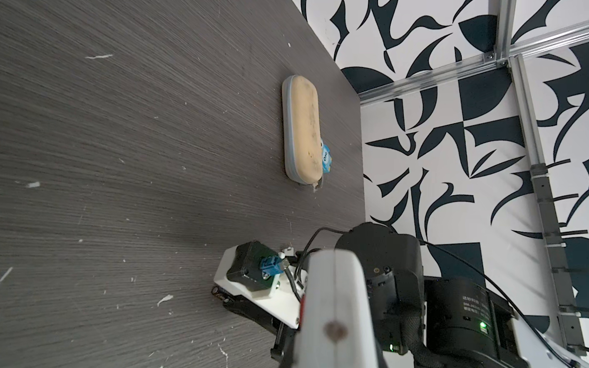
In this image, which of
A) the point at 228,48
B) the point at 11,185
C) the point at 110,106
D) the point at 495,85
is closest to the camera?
the point at 11,185

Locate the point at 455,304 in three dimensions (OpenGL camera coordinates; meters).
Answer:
(0.139, -0.098, -0.221)

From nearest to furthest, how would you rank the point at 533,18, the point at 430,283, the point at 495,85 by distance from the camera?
the point at 430,283 → the point at 533,18 → the point at 495,85

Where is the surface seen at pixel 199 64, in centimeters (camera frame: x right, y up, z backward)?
(-11.3, 13.7, -36.6)

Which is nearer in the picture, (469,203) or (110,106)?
(110,106)

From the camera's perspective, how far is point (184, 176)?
326 mm

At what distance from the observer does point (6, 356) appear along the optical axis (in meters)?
0.200

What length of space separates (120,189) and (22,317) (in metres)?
0.104

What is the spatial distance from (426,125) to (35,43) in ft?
2.751

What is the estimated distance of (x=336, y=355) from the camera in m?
0.062

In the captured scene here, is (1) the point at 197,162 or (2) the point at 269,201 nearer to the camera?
(1) the point at 197,162

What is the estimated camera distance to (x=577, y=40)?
0.642 metres

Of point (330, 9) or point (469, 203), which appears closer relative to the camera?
point (330, 9)

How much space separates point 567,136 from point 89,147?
0.920 m

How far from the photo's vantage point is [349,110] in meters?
0.813

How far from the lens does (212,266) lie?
337 mm

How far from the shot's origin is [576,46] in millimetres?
646

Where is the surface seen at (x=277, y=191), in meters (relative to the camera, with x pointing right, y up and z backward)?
(-0.025, -0.012, -0.461)

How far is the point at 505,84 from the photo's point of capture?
0.719m

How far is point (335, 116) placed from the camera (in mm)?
714

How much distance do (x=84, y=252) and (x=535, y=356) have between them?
0.375m

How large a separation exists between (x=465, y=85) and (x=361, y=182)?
41.0 cm

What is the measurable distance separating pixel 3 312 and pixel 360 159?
755mm
